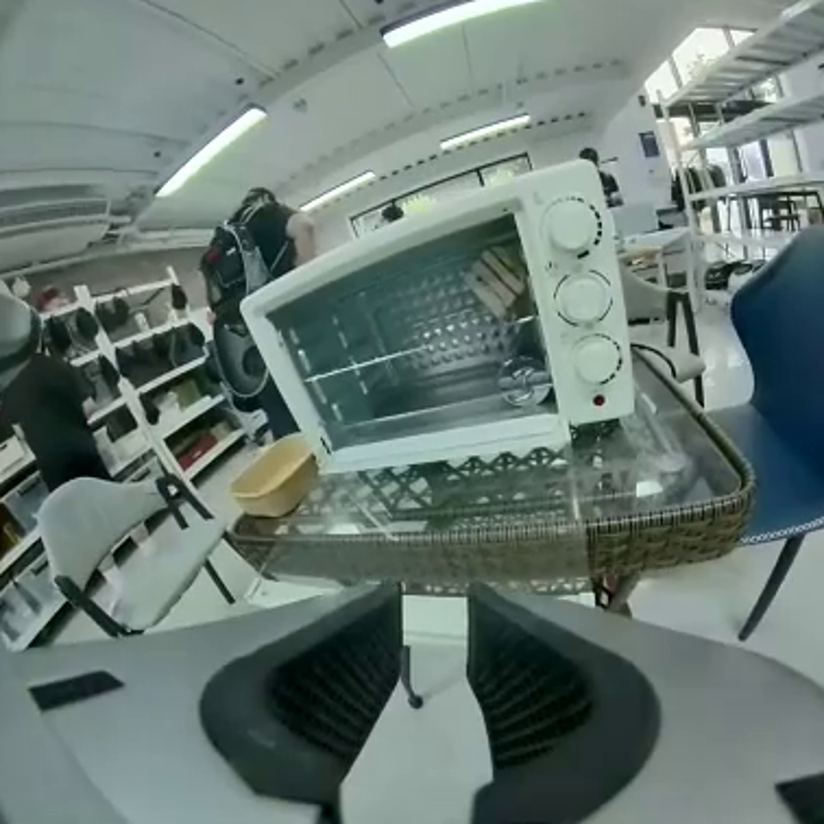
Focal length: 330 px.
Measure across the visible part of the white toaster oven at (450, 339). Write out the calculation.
Real size ≈ 26.1 cm
Endpoints: (411, 215), (487, 454)
Size in pixels = √((487 − 411)² + (454 − 215)²) = 251 px
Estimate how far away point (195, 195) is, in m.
2.775
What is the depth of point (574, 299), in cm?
27.1
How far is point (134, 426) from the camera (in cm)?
217.9
